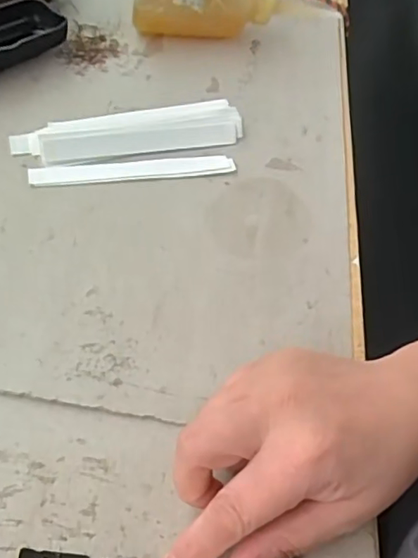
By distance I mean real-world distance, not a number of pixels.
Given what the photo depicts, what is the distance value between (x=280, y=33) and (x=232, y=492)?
0.41 m

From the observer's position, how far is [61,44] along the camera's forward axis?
1.509ft

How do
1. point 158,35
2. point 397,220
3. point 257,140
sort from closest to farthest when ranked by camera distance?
point 257,140 < point 158,35 < point 397,220

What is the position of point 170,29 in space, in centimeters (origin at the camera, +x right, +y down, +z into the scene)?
(-3.4, -21.4, 48.8)

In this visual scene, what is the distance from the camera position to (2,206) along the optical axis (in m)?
0.36

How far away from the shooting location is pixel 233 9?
471 millimetres

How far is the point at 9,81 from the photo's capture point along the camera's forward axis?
43.3cm

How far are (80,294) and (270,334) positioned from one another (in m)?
0.12

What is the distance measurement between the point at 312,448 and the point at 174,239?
0.585ft

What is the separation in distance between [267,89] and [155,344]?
0.856 feet

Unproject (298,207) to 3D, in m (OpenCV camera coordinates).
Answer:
(0.060, -0.048, 0.388)

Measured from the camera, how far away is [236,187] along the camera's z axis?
0.40 metres

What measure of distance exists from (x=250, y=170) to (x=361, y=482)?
238 mm

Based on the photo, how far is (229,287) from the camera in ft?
1.12

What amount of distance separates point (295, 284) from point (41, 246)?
16.2 cm

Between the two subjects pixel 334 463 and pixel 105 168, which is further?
pixel 105 168

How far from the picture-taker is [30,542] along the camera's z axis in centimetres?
24.0

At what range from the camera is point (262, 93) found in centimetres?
46.6

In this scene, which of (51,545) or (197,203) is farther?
(197,203)

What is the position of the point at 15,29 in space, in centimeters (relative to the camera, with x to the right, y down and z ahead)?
(-16.2, -20.9, 46.0)

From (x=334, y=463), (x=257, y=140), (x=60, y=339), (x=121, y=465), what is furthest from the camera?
(x=257, y=140)

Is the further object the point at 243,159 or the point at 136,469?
the point at 243,159

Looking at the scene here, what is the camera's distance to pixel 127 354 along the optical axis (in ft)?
1.00
